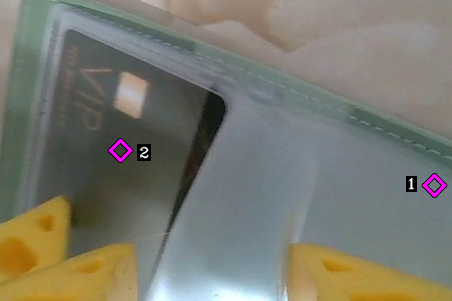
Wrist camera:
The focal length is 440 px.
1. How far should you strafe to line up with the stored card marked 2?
2.5 cm left.
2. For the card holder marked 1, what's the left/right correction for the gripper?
4.9 cm right.
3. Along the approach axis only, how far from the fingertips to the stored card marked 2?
3.6 cm.
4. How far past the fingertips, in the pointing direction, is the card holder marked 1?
0.9 cm.
